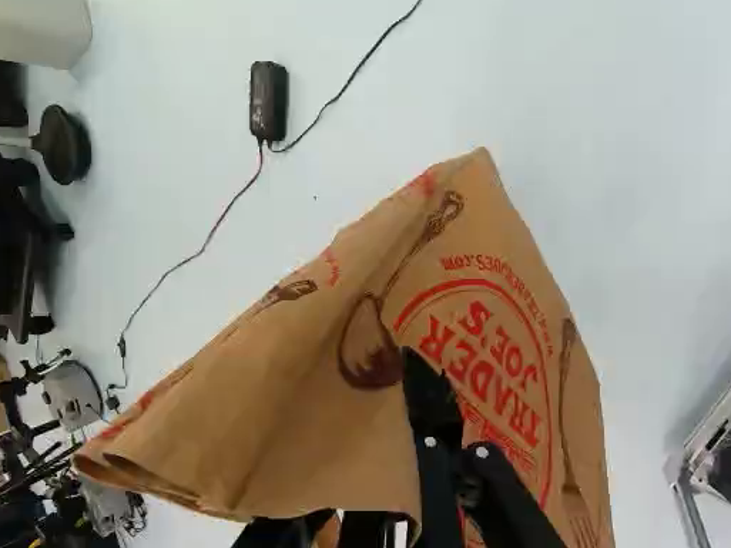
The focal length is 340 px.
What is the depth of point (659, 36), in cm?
52.1
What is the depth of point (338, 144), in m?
0.842
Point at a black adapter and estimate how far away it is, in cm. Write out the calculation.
Pixel: (268, 100)
Endpoints: (250, 102), (287, 102)
Apparent size = 287 − 250 = 37 px
Real size ≈ 9.4 cm
Distance from the camera = focal length × real size ÷ apparent size = 340 × 9.4 ÷ 37 = 86.4 cm
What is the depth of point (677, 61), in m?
0.516
